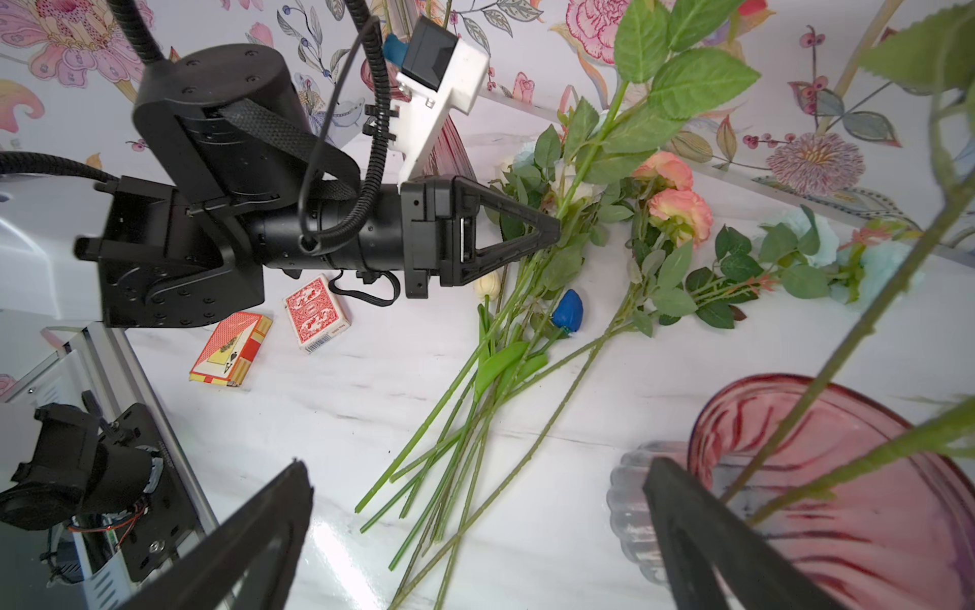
Q: Which way does the ribbed pink vase at (881, 543) need to move, left or right, to be horizontally centred in the photo?
A: Left
Q: With the blue tulip at (566, 318) as the goal, is the required motion of the ribbed pink vase at (881, 543) to the left or to the right in the image?
A: Left
Q: Is the blue tulip at (566, 318) closer to the camera than the ribbed pink vase at (881, 543)? Answer closer if so, farther if not.
A: Farther
Q: Looking at the photo, should the gripper move up or down to decrease its distance from the ribbed pink vase at (881, 543)?
A: Down
Q: When the ribbed pink vase at (881, 543) is moved to the blue tulip at (566, 318), is the motion up or down in the image?
A: Up
